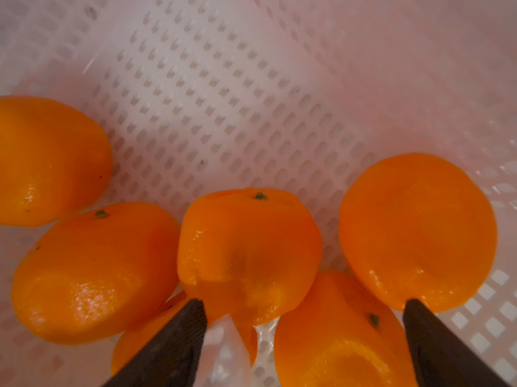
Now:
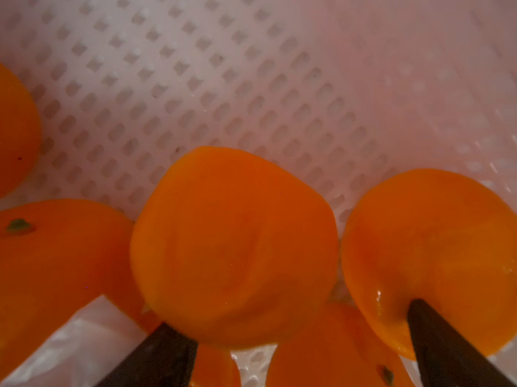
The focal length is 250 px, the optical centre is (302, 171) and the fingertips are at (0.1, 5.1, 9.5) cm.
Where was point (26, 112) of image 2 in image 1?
[104, 147]
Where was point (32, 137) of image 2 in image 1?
[107, 163]
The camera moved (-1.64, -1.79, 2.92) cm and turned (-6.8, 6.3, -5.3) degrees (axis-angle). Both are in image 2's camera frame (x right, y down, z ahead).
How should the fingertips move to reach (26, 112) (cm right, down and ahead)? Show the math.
Same point in image 1: (104, 147)
Lens distortion: small
Corrected for the turn = (104, 147) rotated by (6.8, -6.3, 5.3) degrees = (54, 90)
Shift in x = 54 - 26 = 28 px
Pixels from centre = 54 - 302 = -248 px
Depth = (focal length × move right - pixels from centre × move ahead) / shift = (250 × (-1.64) - (-248) × 2.92) / 28 = (-410 - (-724.16)) / 28 = 314.16 / 28 = 11.2 cm
Right of the camera = (x - centre x) × depth / focal length = (26 - 302) × 11.2 / 250 = -12.4 cm
Down from the camera = (y - centre y) × depth / focal length = (112 - 171) × 11.2 / 250 = -2.6 cm
Offset = (right, down, depth) - fingertips = (-12.4, -2.6, 11.2) - (0.1, 5.1, 9.5) = (-12.5, -7.7, 1.7) cm
Between the fingers? no
